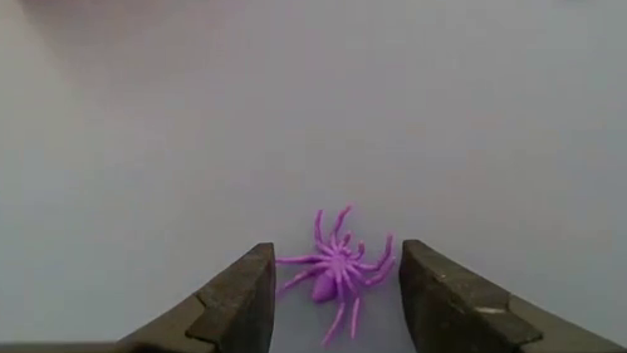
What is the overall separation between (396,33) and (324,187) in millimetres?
55

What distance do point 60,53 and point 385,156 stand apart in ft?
0.399

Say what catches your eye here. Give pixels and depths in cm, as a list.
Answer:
- purple spider trinket (337, 270): 10.8 cm

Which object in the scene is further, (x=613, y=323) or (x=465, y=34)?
(x=465, y=34)

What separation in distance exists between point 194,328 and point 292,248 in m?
0.054

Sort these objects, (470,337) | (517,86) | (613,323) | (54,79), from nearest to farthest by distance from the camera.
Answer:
(470,337) < (613,323) < (517,86) < (54,79)

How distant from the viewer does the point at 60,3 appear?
15.4 cm

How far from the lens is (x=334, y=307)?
0.106 metres

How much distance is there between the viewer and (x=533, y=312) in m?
0.066

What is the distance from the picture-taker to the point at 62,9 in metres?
0.152

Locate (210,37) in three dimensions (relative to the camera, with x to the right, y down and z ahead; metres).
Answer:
(-0.035, -0.047, 0.139)

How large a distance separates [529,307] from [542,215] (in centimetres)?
4.7

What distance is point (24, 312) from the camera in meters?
0.116

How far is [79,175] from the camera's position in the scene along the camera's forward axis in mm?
128

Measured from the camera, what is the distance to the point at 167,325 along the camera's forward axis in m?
0.061

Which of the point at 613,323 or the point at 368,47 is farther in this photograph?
the point at 368,47

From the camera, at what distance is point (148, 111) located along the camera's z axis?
0.132 metres

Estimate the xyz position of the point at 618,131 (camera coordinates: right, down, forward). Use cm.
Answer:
(8.2, -1.2, 11.2)
